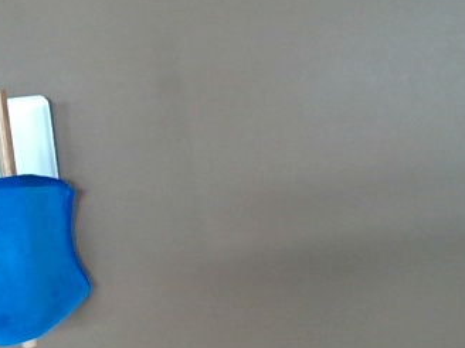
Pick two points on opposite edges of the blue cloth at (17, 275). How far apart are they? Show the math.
Physical size ≈ 15.4 cm
Edges: (8, 176), (23, 341)
Size in the image = √((23 - 8)² + (341 - 176)²) = 166 px
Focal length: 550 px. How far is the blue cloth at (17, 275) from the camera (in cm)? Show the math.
Depth = focal length · physical size / size in the image = 550 · 15.4 / 166 = 51.0 cm
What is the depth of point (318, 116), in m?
0.616
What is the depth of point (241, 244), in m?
0.621
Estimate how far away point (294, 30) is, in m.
0.608
